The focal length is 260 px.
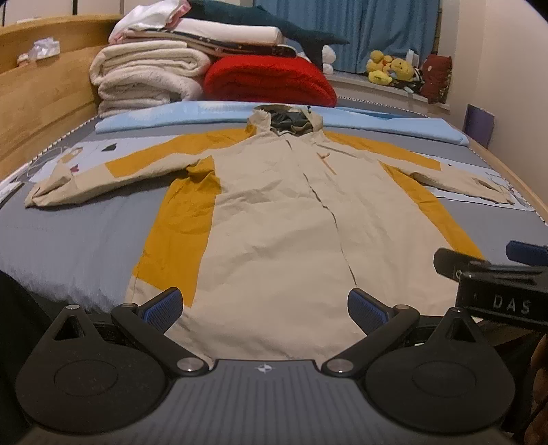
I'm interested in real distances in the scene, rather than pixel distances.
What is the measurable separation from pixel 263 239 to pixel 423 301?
0.827ft

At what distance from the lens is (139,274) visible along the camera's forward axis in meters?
0.305

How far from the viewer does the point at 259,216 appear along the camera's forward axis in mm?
421

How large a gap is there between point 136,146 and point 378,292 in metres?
0.774

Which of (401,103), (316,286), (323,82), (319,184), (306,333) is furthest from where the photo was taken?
(401,103)

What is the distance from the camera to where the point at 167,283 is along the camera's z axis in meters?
0.304

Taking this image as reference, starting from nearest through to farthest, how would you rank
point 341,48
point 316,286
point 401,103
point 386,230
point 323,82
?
point 316,286
point 386,230
point 323,82
point 401,103
point 341,48

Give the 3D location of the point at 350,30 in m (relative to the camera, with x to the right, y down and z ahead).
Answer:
(0.687, -1.647, 1.563)

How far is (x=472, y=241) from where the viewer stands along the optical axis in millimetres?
381

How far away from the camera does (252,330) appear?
0.267m

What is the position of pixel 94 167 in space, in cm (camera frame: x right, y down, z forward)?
(-48.7, -16.9, 57.6)

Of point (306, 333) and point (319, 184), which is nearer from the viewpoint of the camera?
point (306, 333)

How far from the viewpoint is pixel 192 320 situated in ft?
0.888

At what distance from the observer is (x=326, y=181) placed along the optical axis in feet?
1.744

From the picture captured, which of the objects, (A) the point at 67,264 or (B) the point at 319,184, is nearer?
(A) the point at 67,264

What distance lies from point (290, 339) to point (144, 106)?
1.111m

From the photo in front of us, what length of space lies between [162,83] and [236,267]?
0.944 metres

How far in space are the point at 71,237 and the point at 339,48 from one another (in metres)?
2.231

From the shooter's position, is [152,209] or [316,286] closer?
[316,286]

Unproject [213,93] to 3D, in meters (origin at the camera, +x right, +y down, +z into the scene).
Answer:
(-0.232, -0.566, 0.941)

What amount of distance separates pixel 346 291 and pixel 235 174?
0.339m

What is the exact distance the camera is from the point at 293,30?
0.929m

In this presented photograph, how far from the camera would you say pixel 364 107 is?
3.983 ft
